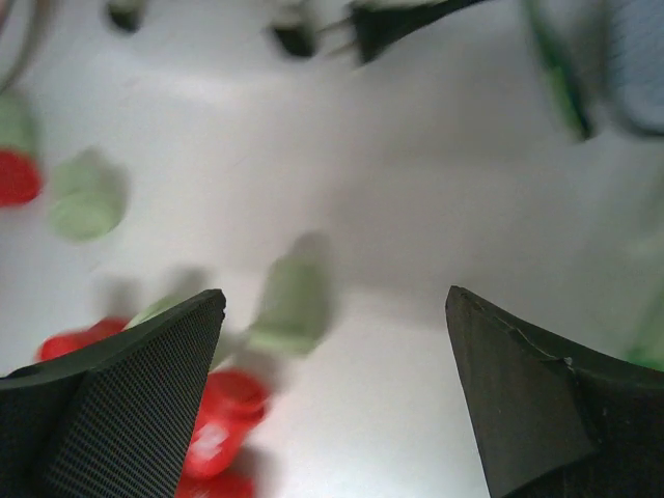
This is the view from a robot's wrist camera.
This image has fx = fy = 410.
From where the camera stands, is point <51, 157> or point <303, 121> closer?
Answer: point <303, 121>
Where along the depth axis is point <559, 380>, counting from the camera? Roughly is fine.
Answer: 7 cm
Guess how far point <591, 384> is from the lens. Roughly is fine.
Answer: 7 cm
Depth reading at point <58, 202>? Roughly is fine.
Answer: 22 cm
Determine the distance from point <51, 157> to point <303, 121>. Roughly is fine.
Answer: 18 cm
